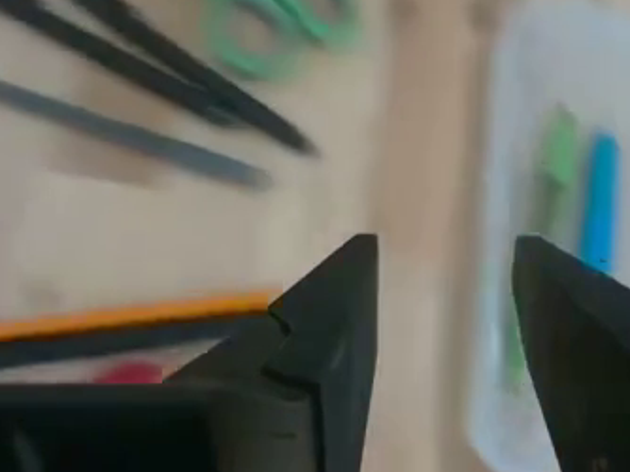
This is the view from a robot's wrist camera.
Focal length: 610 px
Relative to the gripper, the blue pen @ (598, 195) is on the right.
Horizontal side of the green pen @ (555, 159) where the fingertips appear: left
